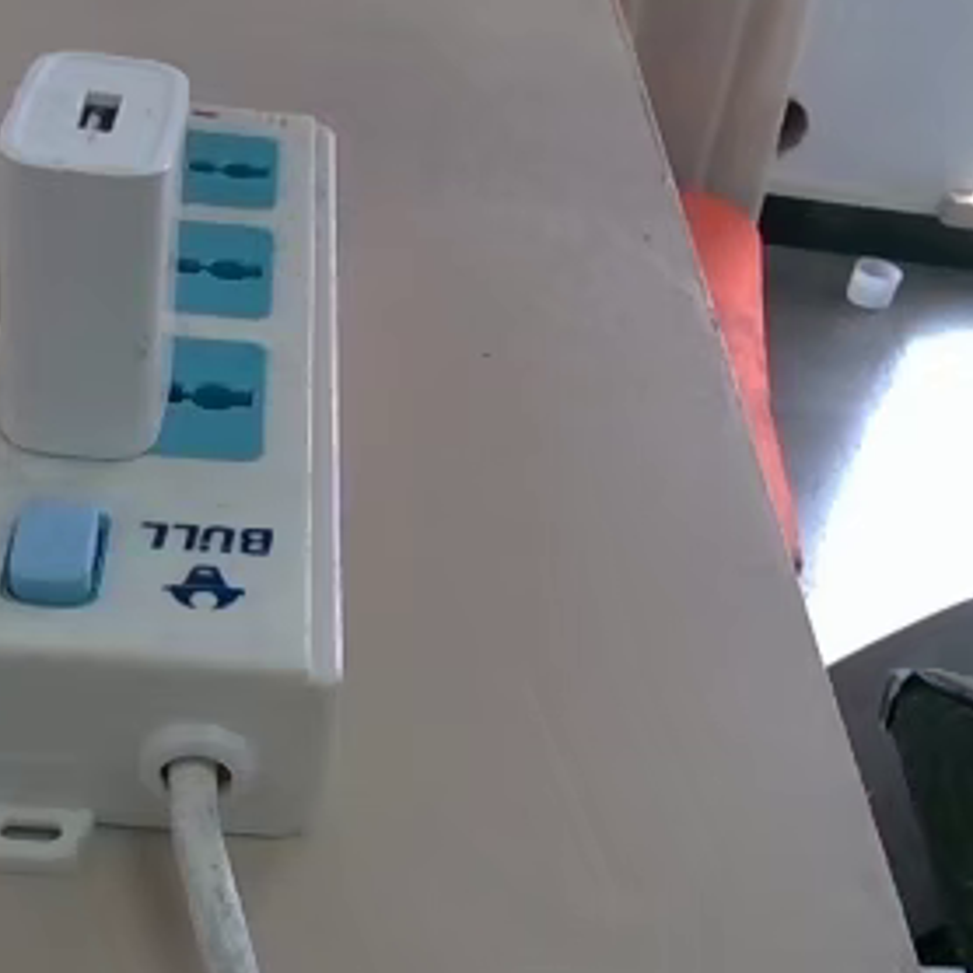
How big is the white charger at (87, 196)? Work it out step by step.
Real size: about 5.8 cm
Edges: (69, 458), (97, 53)
Apparent size = sqrt((97 - 69)^2 + (458 - 53)^2) = 406 px
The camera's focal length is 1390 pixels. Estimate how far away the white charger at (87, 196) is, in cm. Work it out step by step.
Depth = focal length * real size / apparent size = 1390 * 5.8 / 406 = 19.9 cm
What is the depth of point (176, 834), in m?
0.19
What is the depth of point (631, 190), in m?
0.37
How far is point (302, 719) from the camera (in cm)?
18.3
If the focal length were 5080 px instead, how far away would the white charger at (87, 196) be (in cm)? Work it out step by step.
Depth = focal length * real size / apparent size = 5080 * 5.8 / 406 = 72.6 cm
